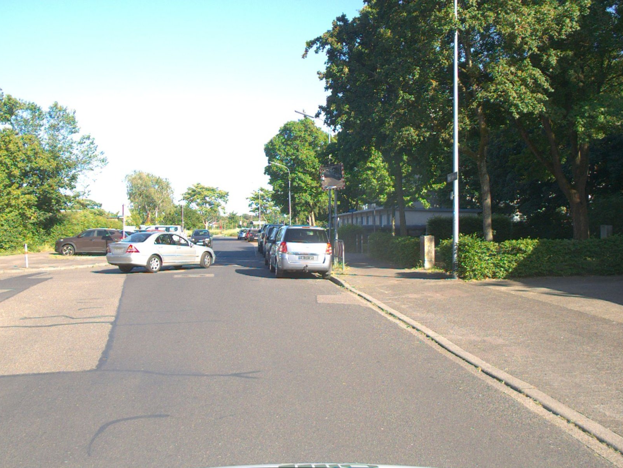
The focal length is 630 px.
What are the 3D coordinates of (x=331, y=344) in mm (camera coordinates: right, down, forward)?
(248, 1300, 7756)

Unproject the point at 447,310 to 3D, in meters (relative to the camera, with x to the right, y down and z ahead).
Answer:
(2.29, 1.23, 10.69)

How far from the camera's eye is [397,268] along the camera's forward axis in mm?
19352

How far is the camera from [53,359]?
6891 mm

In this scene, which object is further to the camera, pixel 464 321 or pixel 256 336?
pixel 464 321

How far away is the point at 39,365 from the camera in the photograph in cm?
661

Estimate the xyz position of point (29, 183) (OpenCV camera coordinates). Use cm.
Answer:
(-1813, -310, 3999)

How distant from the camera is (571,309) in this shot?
33.2ft

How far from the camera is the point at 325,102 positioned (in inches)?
835

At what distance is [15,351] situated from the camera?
733 cm

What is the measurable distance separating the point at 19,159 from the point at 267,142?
42.7 m

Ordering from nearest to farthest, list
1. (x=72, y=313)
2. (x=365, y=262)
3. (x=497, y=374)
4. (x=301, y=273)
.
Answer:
(x=497, y=374) < (x=72, y=313) < (x=301, y=273) < (x=365, y=262)

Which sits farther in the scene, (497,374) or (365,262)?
(365,262)

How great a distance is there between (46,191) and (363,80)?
91.6ft

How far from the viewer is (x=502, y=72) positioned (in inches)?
655

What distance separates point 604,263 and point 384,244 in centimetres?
1055

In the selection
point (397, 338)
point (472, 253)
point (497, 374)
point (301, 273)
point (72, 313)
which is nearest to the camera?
point (497, 374)

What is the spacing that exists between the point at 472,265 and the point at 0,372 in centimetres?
1279

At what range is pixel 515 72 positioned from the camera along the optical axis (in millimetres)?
17043

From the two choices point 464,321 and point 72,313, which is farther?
point 72,313

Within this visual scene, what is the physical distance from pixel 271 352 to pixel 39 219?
1550 inches

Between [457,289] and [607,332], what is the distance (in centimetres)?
542

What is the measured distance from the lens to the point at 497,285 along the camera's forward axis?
13.8 m
